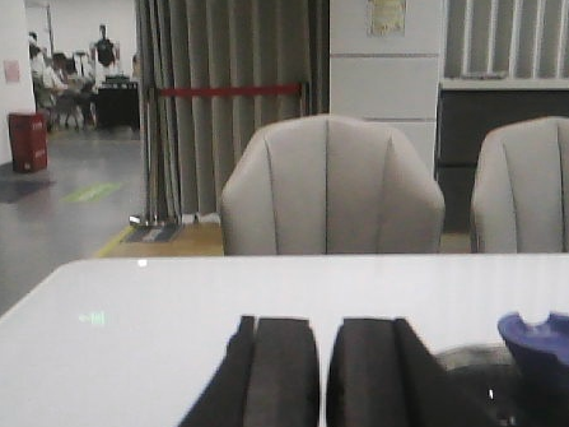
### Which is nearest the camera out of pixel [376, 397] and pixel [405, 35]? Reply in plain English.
Between pixel [376, 397] and pixel [405, 35], the one more in the foreground is pixel [376, 397].

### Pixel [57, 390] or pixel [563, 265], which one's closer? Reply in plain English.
Of pixel [563, 265] and pixel [57, 390], the one in front from the camera's view is pixel [57, 390].

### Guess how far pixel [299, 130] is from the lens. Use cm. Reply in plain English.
The picture puts pixel [299, 130] at a depth of 140 cm.

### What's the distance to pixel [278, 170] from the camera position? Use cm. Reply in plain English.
The depth of pixel [278, 170] is 137 cm.

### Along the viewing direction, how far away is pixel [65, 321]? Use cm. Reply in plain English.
Looking through the camera, pixel [65, 321] is about 72 cm away.

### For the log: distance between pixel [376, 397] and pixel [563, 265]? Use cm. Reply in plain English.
Straight-line distance, pixel [376, 397] to pixel [563, 265]: 88 cm.

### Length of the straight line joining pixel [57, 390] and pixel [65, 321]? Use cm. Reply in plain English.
A straight line from pixel [57, 390] to pixel [65, 321] would be 16 cm long.

